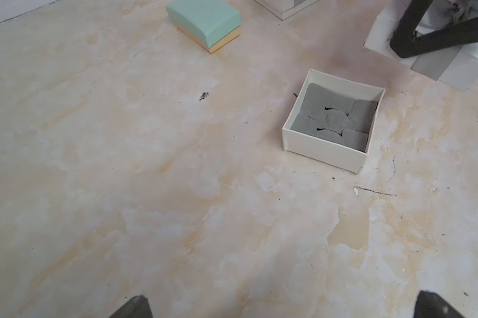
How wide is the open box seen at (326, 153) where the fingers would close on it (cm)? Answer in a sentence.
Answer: The open box seen at (326, 153) is roughly 7.6 cm across.
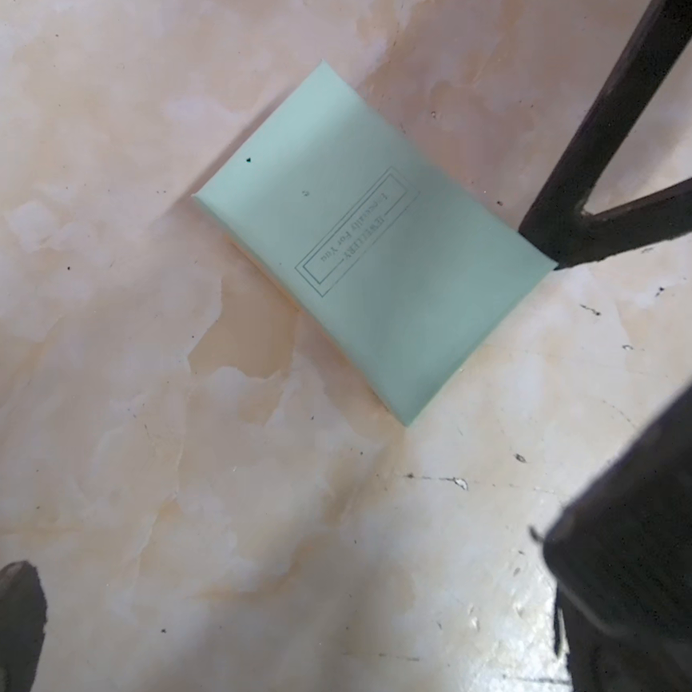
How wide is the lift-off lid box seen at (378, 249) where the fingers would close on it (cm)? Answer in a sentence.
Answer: The lift-off lid box seen at (378, 249) is roughly 4.7 cm across.
